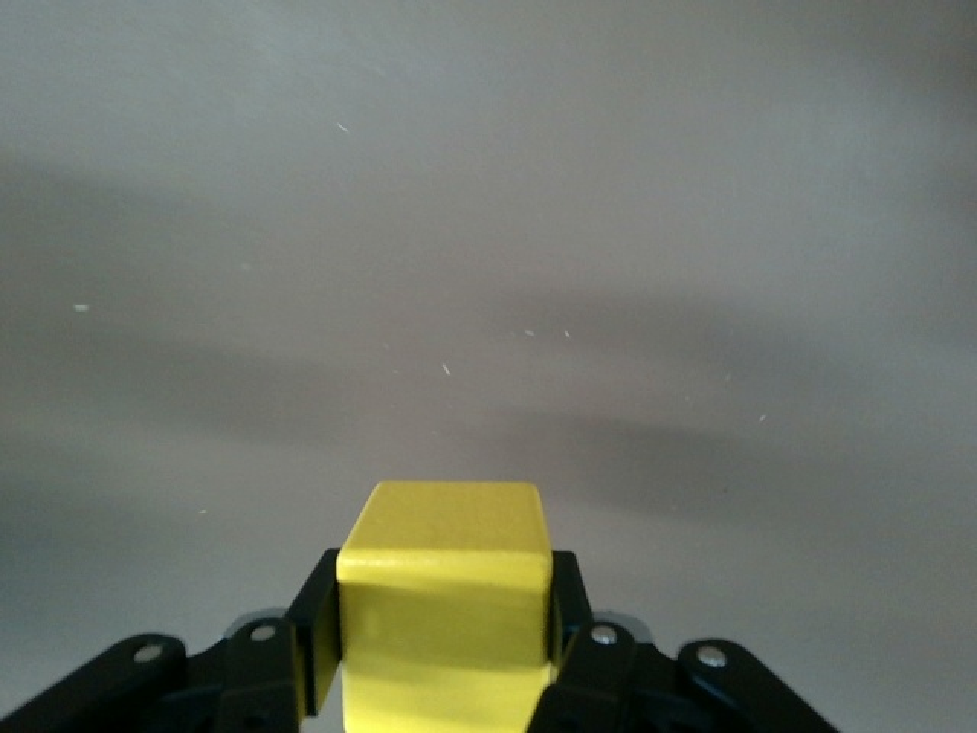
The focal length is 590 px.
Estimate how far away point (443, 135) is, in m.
0.314
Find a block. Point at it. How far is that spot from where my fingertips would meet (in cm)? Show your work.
Where the fingertips would meet: pixel (453, 584), depth ≈ 16.4 cm
Block: pixel (446, 564), depth ≈ 13.8 cm
Ahead = object depth - fingertip depth = 13.8 - 16.4 = -2.6 cm
Right of the fingertips ≈ 0.0 cm
Down from the fingertips ≈ -1.4 cm
Total distance = √(ahead² + right² + down²) = √((-2.6)² + 0.0² + (-1.4)²) = 3.0 cm
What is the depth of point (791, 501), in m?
0.375
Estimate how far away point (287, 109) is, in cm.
31.3
